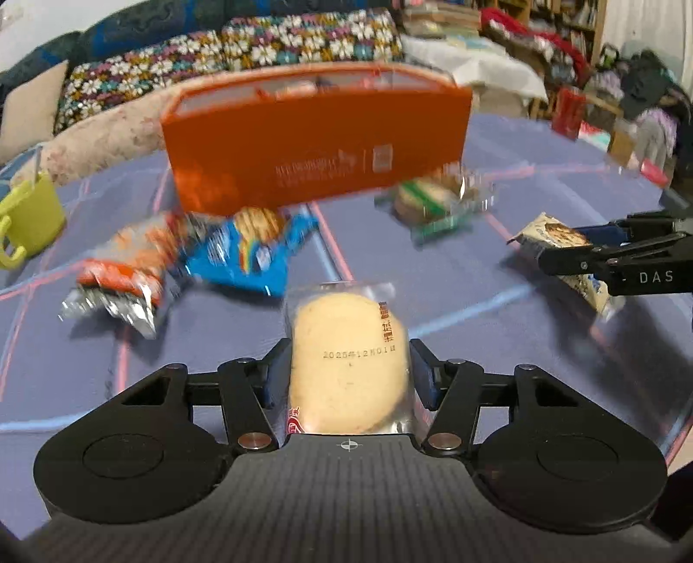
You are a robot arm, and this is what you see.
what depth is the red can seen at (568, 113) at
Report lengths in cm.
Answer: 49.4 centimetres
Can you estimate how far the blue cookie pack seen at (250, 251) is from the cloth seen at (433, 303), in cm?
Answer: 12.2 centimetres
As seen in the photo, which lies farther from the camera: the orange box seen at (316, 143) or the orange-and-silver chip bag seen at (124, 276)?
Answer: The orange box
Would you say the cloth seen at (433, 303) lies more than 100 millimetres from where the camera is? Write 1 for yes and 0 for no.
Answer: 1
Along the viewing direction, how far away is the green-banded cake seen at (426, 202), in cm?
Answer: 25.7 centimetres
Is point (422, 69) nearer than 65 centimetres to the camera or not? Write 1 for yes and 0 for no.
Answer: 0
